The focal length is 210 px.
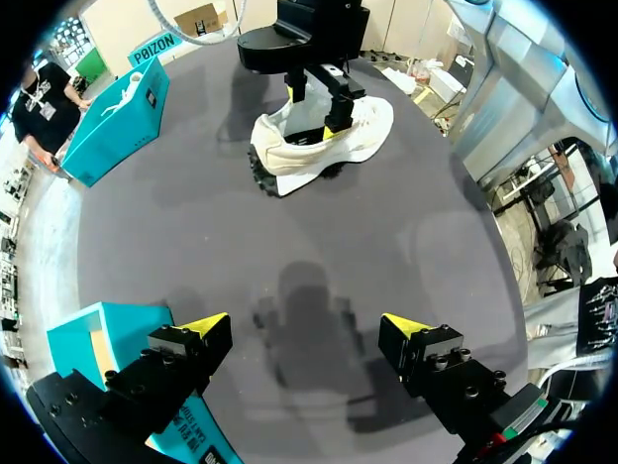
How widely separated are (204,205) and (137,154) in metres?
0.306

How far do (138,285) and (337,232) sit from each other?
36.0 centimetres

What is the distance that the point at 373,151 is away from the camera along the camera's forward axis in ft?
1.099

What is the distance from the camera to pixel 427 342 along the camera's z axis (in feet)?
0.214

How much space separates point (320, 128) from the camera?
324 mm

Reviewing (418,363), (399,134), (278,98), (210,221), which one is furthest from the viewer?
(278,98)

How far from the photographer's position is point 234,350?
0.820 feet

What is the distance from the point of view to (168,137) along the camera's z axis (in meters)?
0.380

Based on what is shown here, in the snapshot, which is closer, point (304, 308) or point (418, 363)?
point (418, 363)

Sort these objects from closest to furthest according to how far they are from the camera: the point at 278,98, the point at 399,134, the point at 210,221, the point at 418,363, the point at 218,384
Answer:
the point at 418,363 < the point at 218,384 < the point at 210,221 < the point at 399,134 < the point at 278,98

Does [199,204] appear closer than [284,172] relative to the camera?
No

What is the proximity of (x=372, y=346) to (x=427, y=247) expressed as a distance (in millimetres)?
177

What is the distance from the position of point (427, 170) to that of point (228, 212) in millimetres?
372

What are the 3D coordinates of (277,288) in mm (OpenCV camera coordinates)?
(-43, 77, 281)

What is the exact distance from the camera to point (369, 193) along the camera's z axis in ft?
1.079

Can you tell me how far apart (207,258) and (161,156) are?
0.281 metres

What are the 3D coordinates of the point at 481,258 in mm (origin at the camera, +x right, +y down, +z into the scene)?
(328, 47, 295)

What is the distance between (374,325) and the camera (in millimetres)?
264

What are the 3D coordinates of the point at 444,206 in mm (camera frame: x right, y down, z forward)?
(248, -48, 325)

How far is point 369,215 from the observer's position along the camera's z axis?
31.7 cm

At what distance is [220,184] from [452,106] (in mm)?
2519

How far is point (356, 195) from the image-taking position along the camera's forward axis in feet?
1.074

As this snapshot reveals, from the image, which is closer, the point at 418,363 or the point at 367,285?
the point at 418,363
